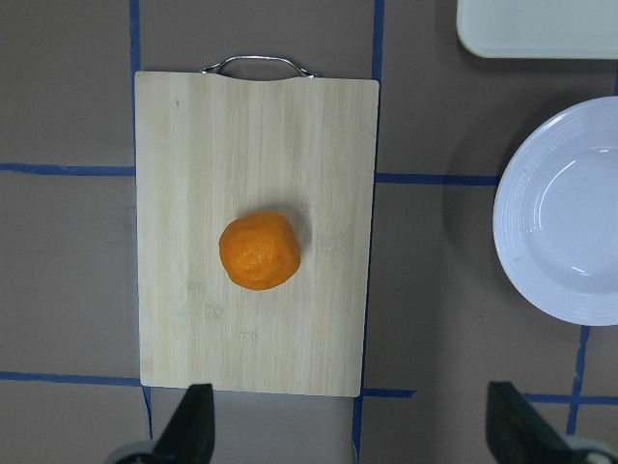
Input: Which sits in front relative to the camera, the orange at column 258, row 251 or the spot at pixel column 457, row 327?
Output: orange at column 258, row 251
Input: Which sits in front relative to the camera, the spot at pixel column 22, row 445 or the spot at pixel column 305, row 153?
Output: spot at pixel column 305, row 153
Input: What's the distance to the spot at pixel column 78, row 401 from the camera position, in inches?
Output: 20.3
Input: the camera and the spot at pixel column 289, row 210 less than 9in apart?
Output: no
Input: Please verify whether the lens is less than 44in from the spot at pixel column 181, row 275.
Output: yes
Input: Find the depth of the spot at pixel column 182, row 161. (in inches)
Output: 18.1
